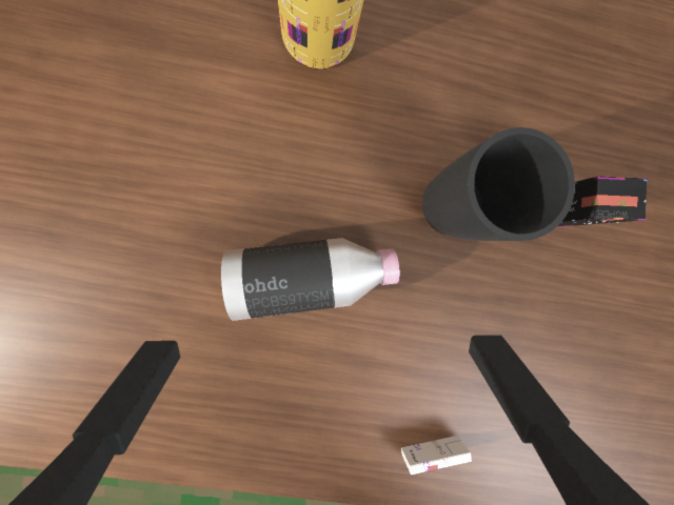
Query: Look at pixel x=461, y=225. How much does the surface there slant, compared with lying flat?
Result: 88 deg
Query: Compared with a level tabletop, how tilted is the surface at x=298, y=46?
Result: 90 deg
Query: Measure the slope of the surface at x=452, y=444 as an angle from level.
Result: 90 deg
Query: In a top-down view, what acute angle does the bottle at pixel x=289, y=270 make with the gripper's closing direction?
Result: 6 deg
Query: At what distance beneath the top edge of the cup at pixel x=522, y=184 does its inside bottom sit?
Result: 0.101 m
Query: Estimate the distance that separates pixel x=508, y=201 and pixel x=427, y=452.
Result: 0.236 m
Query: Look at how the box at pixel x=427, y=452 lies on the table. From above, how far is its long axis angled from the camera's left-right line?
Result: 9 deg
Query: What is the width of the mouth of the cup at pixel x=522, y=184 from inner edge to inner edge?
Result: 0.065 m
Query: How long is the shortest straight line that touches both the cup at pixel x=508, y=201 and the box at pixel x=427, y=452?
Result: 0.189 m
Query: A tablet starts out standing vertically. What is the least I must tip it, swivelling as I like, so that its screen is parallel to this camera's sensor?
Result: 85 deg
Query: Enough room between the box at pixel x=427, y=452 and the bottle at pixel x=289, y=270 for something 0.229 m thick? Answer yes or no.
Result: no
